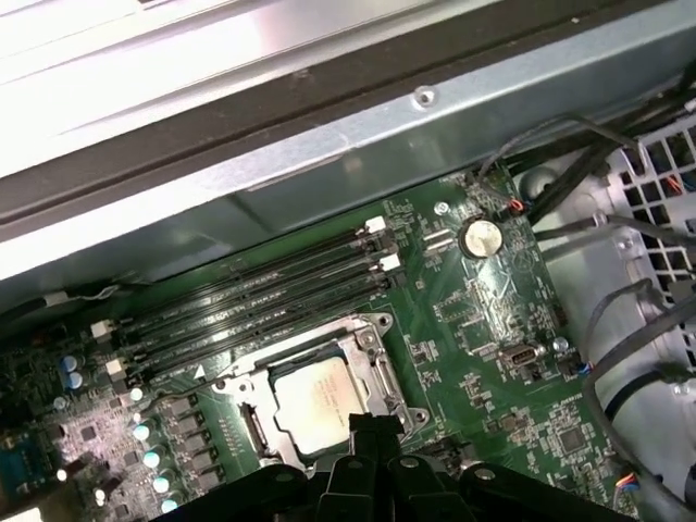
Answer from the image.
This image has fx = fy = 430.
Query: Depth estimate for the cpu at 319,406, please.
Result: That's 22.4 cm.
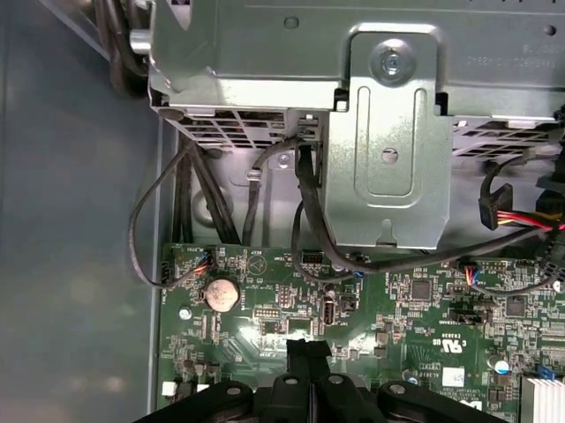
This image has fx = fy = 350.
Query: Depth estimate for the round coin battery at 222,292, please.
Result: That's 21.3 cm.
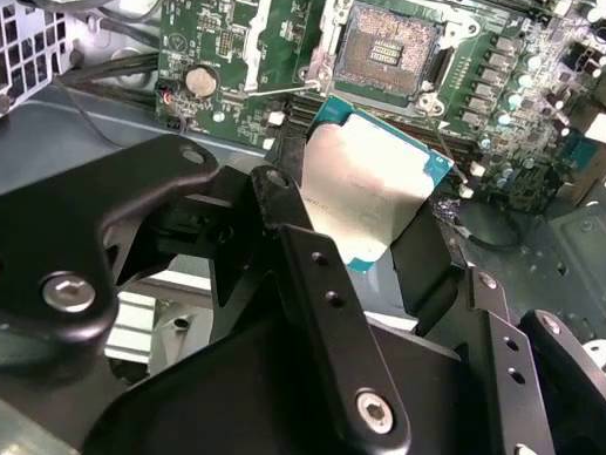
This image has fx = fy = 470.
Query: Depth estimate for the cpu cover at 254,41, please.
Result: That's 28.9 cm.
